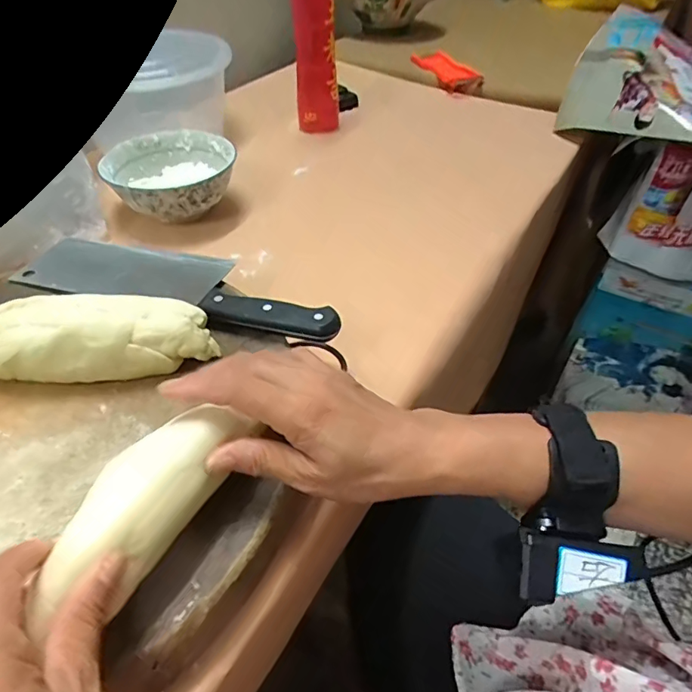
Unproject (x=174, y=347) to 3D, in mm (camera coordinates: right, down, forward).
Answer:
(-117, 1, 334)

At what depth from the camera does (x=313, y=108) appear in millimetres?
733

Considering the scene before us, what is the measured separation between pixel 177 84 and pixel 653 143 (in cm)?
66.1

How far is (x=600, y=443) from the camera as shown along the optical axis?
0.264m

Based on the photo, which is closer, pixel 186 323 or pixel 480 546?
pixel 186 323

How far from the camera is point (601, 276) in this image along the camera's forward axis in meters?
0.833

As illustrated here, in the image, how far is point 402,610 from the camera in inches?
17.20

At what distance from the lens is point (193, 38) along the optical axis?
658 mm

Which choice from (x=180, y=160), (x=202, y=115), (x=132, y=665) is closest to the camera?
(x=132, y=665)

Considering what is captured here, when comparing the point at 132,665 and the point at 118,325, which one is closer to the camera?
the point at 132,665

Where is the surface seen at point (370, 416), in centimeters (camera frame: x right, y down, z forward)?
(1.3, 3.8, 26.5)

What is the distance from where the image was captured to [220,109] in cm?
72.9

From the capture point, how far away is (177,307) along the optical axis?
1.129ft

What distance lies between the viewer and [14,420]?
0.324 m

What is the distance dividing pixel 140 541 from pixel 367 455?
0.115 meters

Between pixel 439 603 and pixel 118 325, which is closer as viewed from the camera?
pixel 118 325

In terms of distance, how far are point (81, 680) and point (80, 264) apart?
362mm

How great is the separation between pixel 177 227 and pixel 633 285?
2.340ft

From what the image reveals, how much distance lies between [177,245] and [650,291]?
28.71 inches

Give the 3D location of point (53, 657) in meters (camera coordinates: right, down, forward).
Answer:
(-0.105, 0.112, 0.176)

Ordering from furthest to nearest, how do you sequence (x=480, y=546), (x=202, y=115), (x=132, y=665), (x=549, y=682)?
(x=202, y=115) → (x=480, y=546) → (x=549, y=682) → (x=132, y=665)

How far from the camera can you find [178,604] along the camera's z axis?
0.797 ft

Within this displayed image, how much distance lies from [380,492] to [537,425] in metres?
0.098
